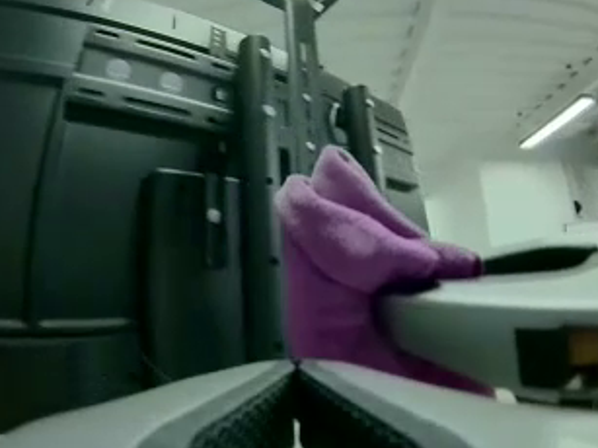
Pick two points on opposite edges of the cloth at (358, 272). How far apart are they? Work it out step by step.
True span ≈ 8.3 cm
Edge pixels: (284, 276), (484, 267)
Apparent span = √((484 − 284)² + (276 − 267)²) = 200 px
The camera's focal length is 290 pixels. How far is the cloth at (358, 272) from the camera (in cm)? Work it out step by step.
Distance from the camera = focal length × true span ÷ apparent span = 290 × 8.3 ÷ 200 = 12.0 cm
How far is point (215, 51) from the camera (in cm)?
47.4
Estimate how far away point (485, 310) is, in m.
0.07
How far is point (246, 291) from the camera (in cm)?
31.6
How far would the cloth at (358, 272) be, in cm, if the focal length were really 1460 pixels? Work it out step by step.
Distance from the camera = focal length × true span ÷ apparent span = 1460 × 8.3 ÷ 200 = 60.6 cm
